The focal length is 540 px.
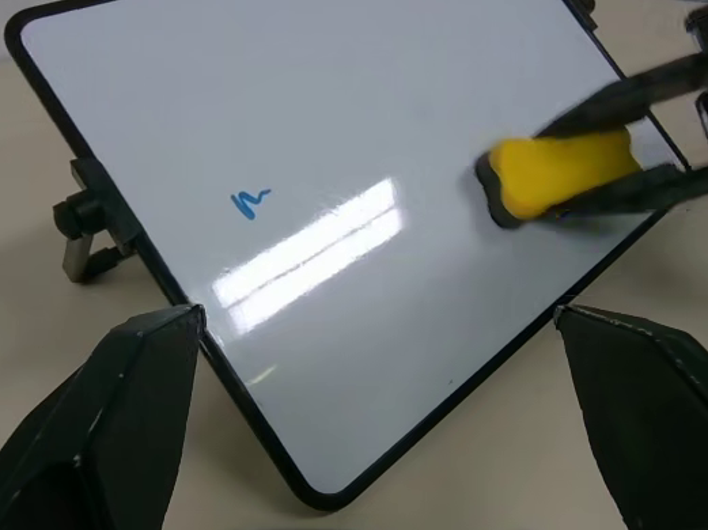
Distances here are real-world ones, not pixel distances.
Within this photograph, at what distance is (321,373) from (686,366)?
0.122m

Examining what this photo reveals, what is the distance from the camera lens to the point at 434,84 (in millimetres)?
245

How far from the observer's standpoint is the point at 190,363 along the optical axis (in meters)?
0.097

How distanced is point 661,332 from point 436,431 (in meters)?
0.143

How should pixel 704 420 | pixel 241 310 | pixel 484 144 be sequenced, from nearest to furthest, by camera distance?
1. pixel 704 420
2. pixel 241 310
3. pixel 484 144

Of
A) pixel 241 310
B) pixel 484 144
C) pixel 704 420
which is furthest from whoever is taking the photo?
pixel 484 144

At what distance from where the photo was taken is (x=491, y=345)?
21.0cm

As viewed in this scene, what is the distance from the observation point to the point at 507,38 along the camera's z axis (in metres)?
0.280

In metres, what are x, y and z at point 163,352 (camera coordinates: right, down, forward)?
(-0.029, 0.014, 0.081)

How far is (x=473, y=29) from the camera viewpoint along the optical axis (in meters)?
0.271

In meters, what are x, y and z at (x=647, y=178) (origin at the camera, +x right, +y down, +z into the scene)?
(0.116, -0.034, 0.214)

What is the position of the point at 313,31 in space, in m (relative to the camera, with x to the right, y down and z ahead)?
(-0.017, -0.098, 0.226)

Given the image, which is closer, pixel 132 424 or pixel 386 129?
pixel 132 424

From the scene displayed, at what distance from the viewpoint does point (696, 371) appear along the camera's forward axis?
71 mm

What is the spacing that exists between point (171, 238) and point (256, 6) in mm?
109

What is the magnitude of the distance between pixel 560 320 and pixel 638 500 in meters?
0.039

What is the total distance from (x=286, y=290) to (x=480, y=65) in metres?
0.157

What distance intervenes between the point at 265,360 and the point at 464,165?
0.125 meters

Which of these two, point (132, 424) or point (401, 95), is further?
point (401, 95)

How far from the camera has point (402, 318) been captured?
198 mm

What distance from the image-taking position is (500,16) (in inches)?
11.17

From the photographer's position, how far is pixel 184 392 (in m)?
0.092

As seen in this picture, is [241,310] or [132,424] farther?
[241,310]
